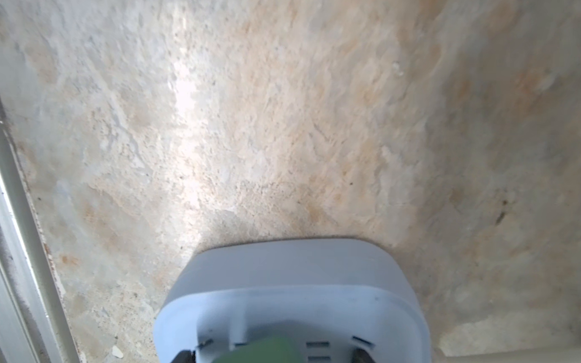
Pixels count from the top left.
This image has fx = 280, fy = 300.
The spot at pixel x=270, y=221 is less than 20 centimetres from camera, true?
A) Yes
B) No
A
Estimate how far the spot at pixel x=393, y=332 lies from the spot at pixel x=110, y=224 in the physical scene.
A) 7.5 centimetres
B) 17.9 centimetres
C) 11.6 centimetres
C
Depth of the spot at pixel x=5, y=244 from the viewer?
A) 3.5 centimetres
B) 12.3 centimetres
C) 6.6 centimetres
B
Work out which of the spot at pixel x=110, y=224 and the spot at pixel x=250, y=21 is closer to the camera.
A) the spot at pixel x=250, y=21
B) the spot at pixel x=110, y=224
A
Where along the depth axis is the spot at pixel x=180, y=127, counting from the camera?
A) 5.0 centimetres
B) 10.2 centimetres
B
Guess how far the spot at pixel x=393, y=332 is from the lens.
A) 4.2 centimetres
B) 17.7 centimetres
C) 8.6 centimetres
C
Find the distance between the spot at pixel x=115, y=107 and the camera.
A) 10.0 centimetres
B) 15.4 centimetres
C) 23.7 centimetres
A
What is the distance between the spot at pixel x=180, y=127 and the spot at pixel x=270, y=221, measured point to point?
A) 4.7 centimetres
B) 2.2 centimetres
A
